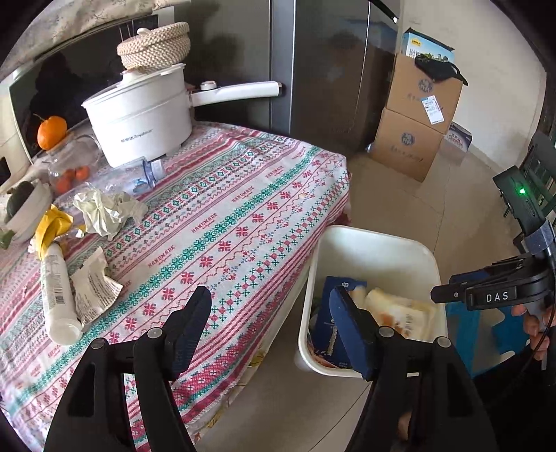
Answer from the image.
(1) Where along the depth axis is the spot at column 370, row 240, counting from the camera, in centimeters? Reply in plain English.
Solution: The camera is separated from the spot at column 370, row 240 by 31.2cm.
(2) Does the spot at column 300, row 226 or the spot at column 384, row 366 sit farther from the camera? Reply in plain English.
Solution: Between the spot at column 300, row 226 and the spot at column 384, row 366, the one lying at greater depth is the spot at column 300, row 226.
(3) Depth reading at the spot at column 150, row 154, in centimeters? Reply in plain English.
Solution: The depth at the spot at column 150, row 154 is 34.9cm.
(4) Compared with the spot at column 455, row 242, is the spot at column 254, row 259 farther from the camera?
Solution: No.
